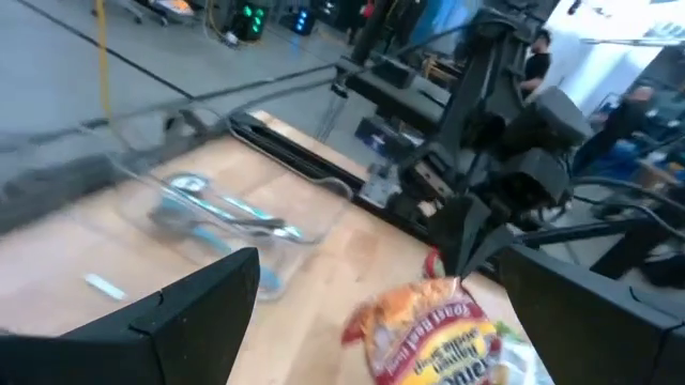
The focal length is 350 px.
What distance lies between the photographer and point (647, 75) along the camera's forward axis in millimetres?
4171

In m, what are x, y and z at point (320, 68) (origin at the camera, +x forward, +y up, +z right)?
(4.780, 1.757, -0.344)

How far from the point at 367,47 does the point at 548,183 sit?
0.851 m

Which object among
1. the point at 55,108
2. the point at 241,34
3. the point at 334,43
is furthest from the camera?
the point at 334,43

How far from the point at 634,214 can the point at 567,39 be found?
482.3 cm

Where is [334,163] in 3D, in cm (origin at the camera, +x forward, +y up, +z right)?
(75.1, 7.1, -2.4)

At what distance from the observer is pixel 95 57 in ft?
8.111

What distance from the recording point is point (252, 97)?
3.045 metres

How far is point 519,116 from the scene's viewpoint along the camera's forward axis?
14.20 inches

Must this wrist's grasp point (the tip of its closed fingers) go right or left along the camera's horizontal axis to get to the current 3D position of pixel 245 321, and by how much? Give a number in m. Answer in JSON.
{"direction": "left", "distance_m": 0.038}

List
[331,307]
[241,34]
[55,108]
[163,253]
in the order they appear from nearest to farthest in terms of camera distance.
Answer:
1. [163,253]
2. [331,307]
3. [55,108]
4. [241,34]

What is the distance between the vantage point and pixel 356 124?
353.8 cm

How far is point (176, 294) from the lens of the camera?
0.073 meters

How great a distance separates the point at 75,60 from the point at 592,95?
5393mm

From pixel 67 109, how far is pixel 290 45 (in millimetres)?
3791

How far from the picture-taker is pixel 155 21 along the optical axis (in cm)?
353.6

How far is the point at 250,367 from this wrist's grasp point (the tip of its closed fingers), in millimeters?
282

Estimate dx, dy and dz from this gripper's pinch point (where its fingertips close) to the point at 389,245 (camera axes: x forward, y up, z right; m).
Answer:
(0.490, -0.066, 0.065)

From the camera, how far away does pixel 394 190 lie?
2.389 ft

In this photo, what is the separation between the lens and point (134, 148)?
0.470 metres

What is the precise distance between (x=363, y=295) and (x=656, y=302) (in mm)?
425

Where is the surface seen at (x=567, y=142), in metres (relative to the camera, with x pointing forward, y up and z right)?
(0.330, 0.051, 0.213)

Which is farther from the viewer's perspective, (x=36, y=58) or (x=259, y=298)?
(x=36, y=58)

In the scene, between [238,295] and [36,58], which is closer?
[238,295]

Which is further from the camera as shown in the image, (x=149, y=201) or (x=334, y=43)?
(x=334, y=43)

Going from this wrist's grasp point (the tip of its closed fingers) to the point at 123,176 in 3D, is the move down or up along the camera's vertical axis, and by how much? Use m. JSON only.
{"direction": "up", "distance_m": 0.044}
